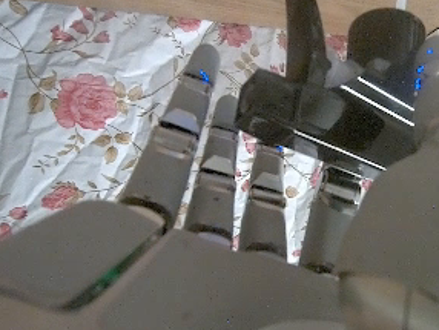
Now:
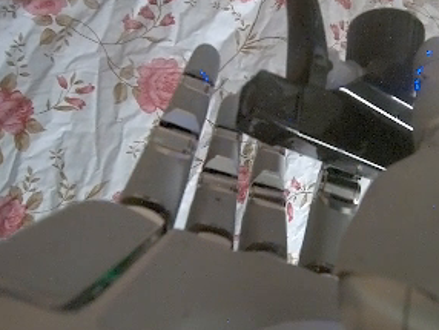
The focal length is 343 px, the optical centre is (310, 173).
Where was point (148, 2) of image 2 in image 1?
[82, 16]
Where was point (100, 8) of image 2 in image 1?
[27, 15]
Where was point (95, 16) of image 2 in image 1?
[21, 21]
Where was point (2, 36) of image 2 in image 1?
out of view
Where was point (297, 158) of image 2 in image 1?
hidden
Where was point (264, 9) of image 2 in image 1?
[206, 42]
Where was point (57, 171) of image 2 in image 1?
out of view
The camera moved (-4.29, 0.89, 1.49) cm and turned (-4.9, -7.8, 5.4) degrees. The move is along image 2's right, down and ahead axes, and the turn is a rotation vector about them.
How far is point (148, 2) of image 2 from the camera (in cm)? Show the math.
Same point in image 1: (82, 16)
Lens distortion: small, but non-square pixels can throw off triangulation
Depth: about 53.2 cm
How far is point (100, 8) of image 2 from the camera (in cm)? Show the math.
Same point in image 1: (27, 15)
Lens distortion: small, but non-square pixels can throw off triangulation
Depth: about 51.0 cm
